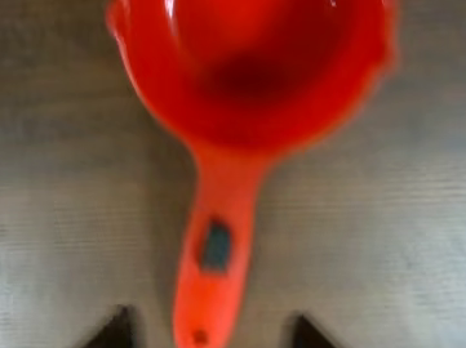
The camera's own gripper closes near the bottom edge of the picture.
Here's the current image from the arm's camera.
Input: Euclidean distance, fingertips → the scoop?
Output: 8.0 cm
